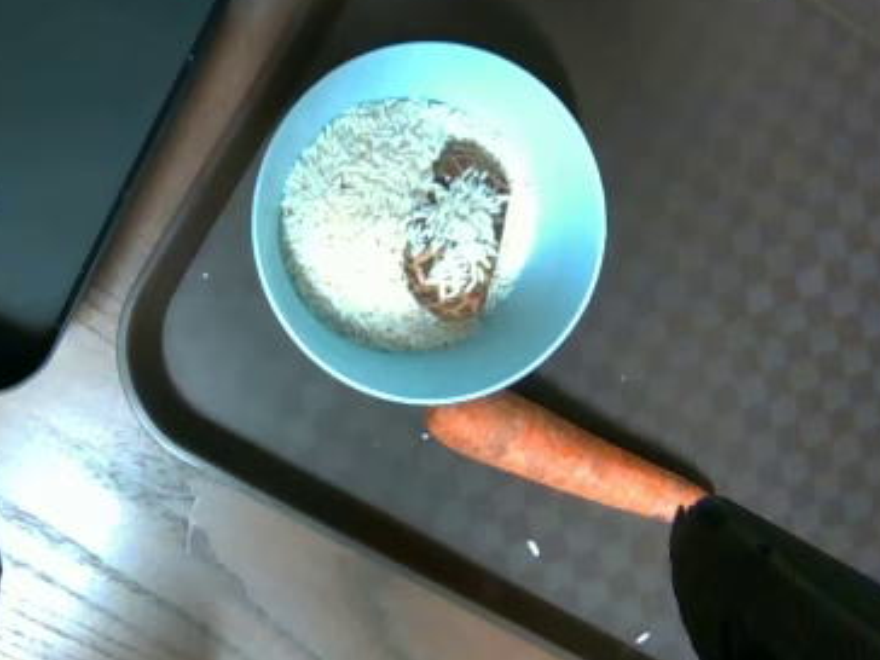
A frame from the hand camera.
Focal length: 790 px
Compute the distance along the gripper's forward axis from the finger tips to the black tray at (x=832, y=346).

21.3 centimetres

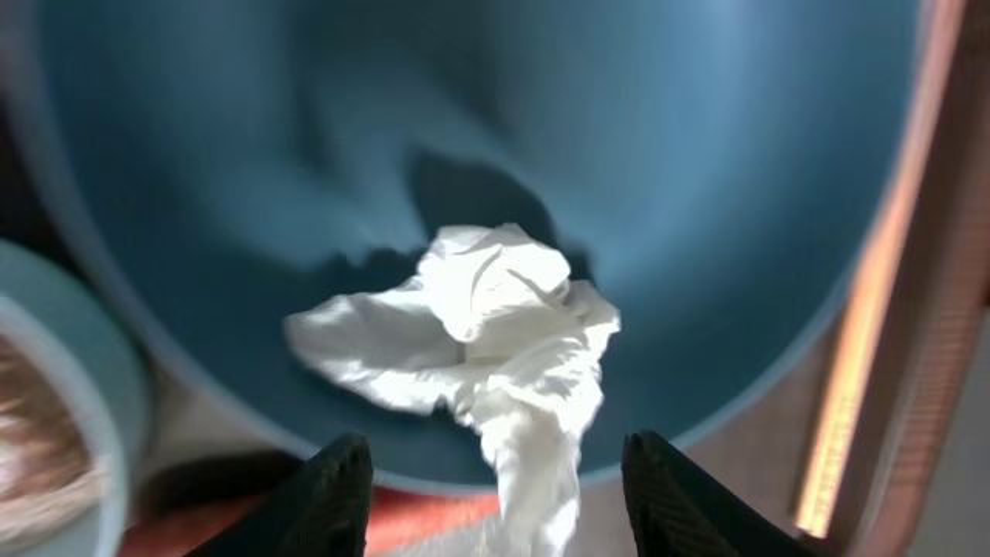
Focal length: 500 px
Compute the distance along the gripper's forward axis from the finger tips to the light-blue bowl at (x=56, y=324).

2.1 centimetres

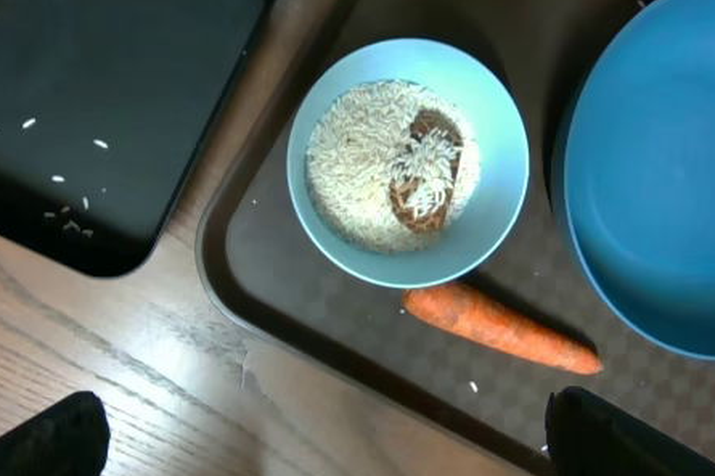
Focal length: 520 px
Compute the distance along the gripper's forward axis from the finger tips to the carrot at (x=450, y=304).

16.4 centimetres

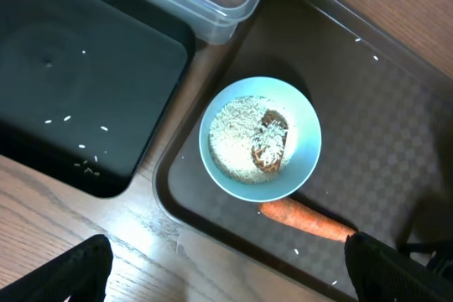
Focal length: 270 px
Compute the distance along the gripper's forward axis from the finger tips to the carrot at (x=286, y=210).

16.0 centimetres

